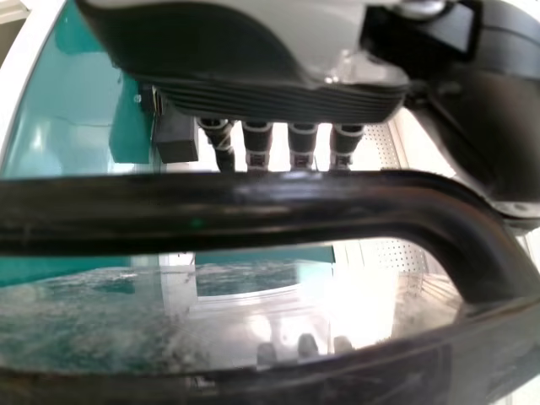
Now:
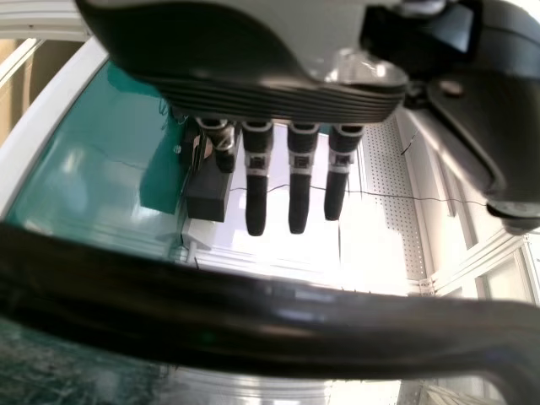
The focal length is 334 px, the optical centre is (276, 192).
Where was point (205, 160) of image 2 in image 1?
[168, 104]
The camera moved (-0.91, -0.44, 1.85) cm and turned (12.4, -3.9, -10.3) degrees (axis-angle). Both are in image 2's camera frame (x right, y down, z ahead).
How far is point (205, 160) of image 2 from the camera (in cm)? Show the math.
Same point in image 1: (168, 104)
Lens distortion: too large to triangulate
Depth ≈ 76.3 cm
